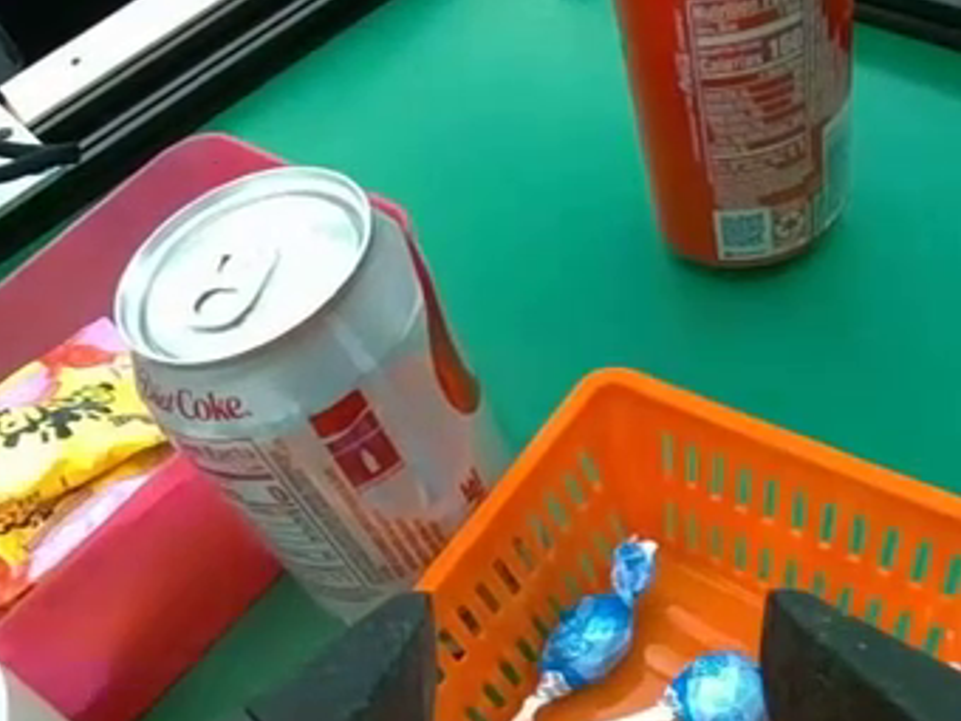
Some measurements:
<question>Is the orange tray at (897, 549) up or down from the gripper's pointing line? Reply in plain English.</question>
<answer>In the gripper's frame, the vertical direction toward the orange tray at (897, 549) is down.</answer>
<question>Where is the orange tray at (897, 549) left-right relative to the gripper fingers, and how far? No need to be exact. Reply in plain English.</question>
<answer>The side-to-side move that centers the gripper on the orange tray at (897, 549) is 8 cm to the right.</answer>
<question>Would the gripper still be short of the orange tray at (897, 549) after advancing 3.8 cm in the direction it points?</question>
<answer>yep</answer>
